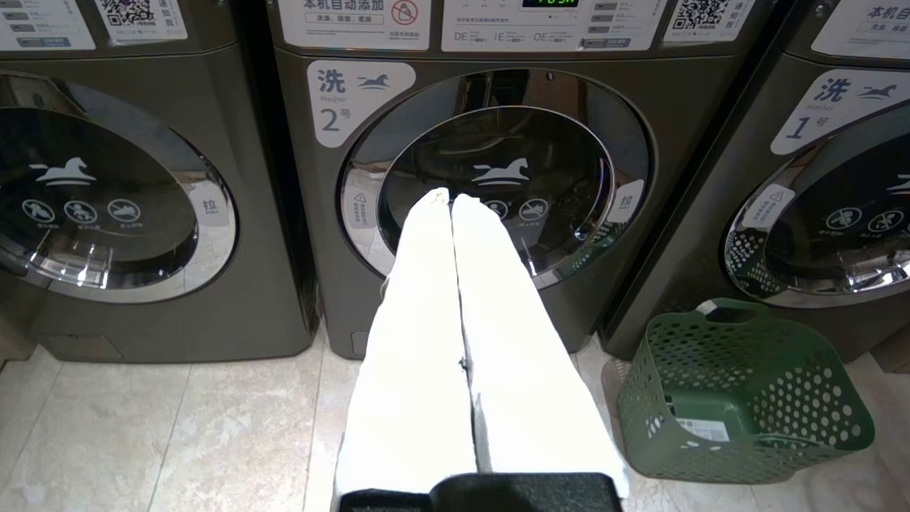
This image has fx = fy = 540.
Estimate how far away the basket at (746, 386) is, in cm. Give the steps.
Physical size ≈ 40.2 cm
Opposite edges: (746, 303), (746, 484)
Size in the image = 484 - 303 = 181 px
Distance from the camera = focal length * physical size / size in the image = 540 * 40.2 / 181 = 119.9 cm
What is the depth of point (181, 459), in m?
1.233
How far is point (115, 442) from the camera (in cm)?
125.8
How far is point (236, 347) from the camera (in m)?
1.323
